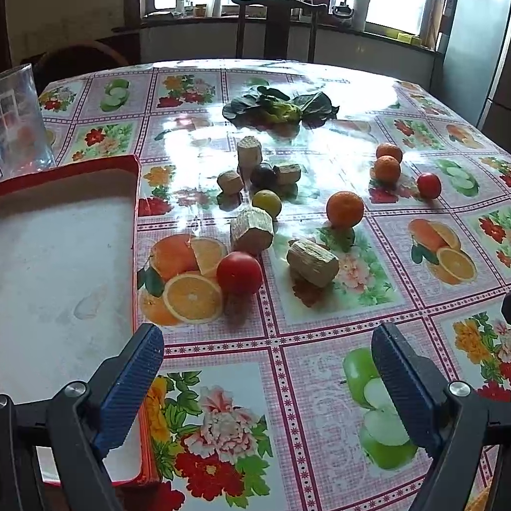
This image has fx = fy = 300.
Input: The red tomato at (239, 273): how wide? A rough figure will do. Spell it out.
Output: three centimetres
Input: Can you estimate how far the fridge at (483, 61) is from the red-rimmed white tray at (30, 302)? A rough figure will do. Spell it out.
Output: one hundred eighty-three centimetres
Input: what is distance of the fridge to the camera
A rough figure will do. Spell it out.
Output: one hundred four centimetres
